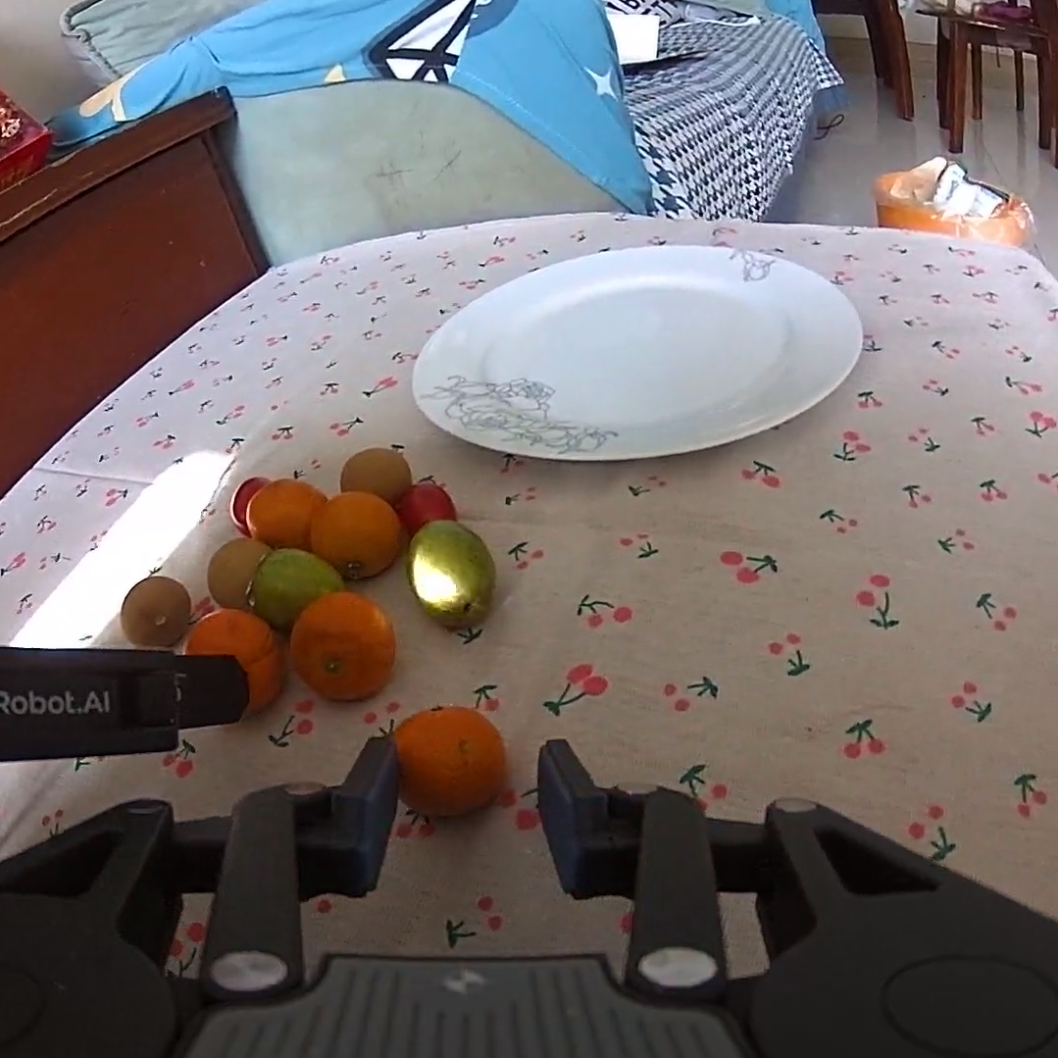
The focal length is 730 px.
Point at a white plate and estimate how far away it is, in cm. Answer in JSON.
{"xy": [627, 352], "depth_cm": 31.8}
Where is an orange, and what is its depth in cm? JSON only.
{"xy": [343, 635], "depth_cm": 20.9}
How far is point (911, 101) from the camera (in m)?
1.679
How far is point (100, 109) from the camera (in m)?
0.536
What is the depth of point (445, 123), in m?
0.435
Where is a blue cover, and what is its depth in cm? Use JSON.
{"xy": [496, 16], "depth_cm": 36.1}
